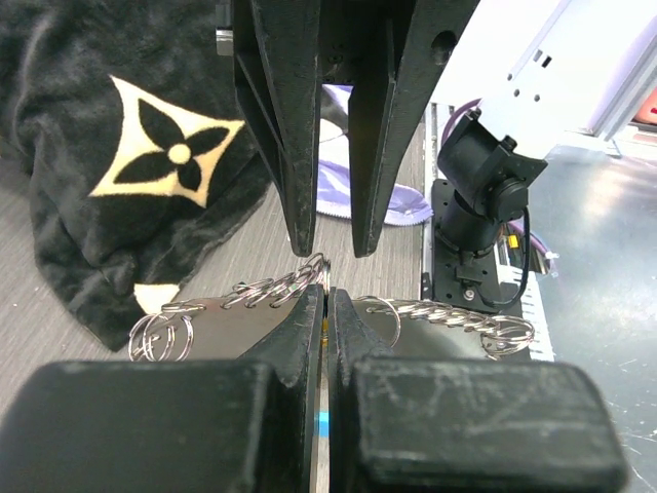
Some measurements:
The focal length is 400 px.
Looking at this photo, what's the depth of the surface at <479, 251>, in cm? 44.3 centimetres
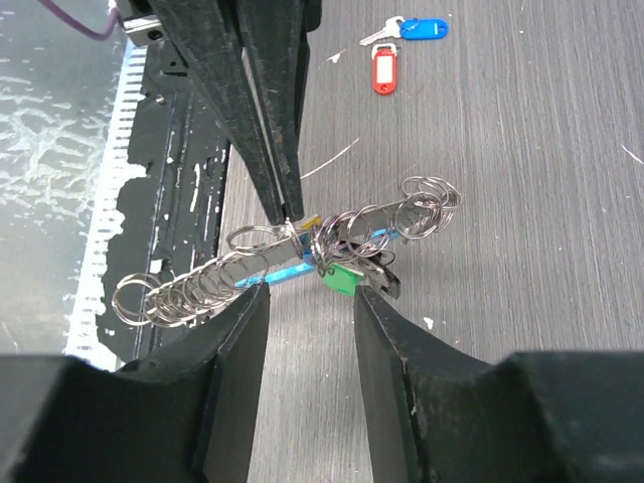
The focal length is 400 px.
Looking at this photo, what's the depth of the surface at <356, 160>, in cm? 37.6 centimetres
